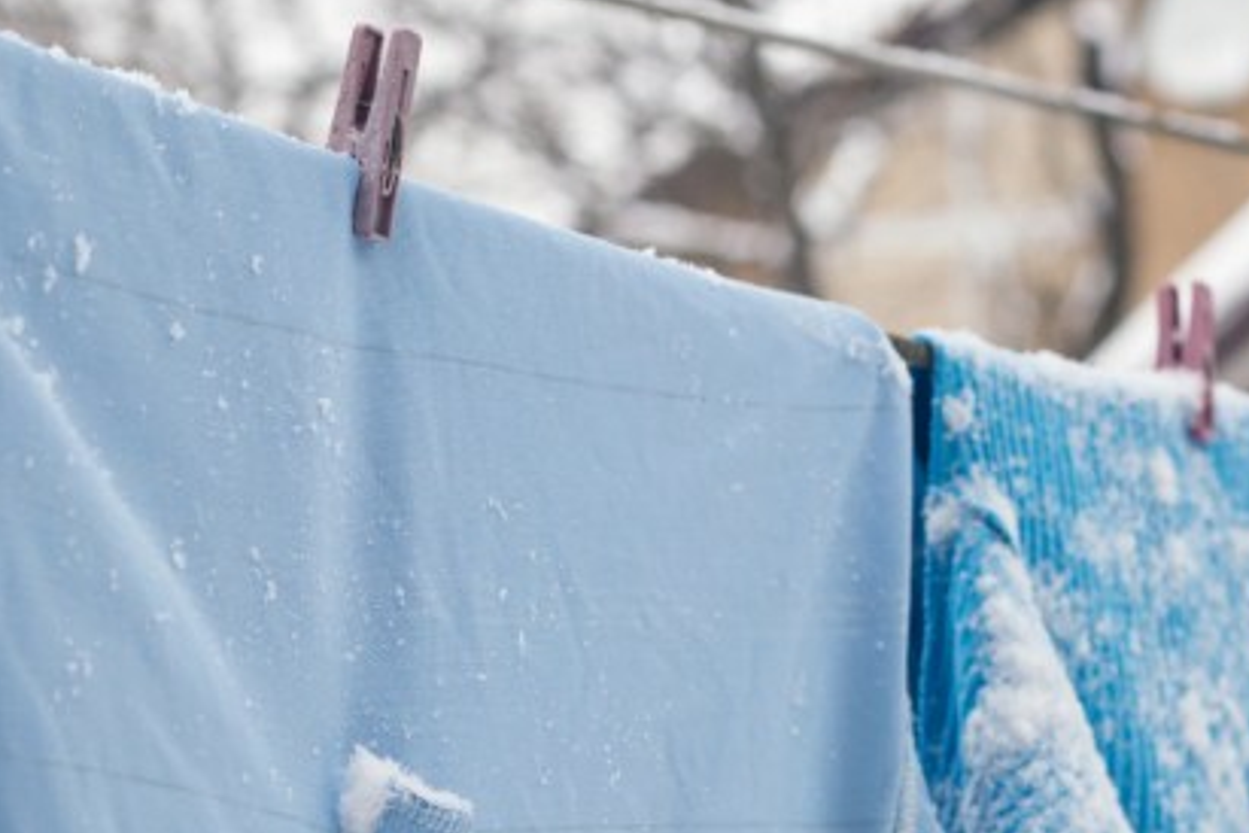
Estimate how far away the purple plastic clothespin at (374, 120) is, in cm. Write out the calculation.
Endpoints: (398, 27), (363, 239)
Actual span ≈ 8.4 cm
Span in pixels = √((398 − 363)² + (239 − 27)²) = 215 px
Focal length ≈ 2680 px
Distance from the camera = focal length × actual span / span in pixels = 2680 × 8.4 / 215 = 104.7 cm
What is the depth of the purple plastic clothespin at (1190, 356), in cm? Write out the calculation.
Endpoints: (1193, 282), (1197, 442)
Actual span ≈ 9.2 cm
Span in pixels = √((1197 − 1193)² + (442 − 282)²) = 160 px
Distance from the camera = focal length × actual span / span in pixels = 2680 × 9.2 / 160 = 154.1 cm
